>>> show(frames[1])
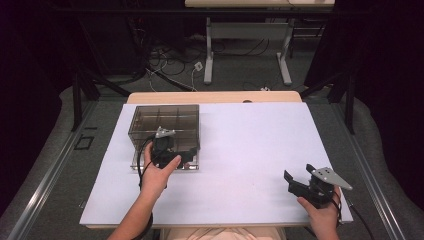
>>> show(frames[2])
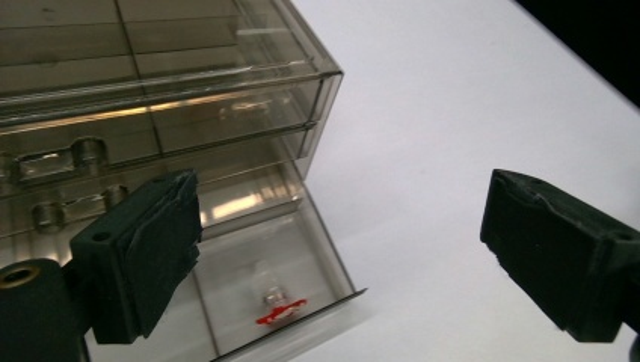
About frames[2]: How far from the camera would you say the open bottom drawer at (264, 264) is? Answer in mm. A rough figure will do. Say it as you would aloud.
One hundred ninety-seven millimetres.
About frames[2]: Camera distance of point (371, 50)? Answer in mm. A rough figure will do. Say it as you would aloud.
Three hundred thirty-nine millimetres.
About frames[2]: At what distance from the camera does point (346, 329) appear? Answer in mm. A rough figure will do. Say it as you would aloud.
One hundred eighty-eight millimetres.
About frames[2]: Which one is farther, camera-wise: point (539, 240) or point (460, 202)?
Point (460, 202).
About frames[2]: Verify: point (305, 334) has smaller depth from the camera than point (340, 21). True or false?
True.
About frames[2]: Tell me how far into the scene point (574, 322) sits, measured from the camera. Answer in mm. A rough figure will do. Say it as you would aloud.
Sixty-seven millimetres.
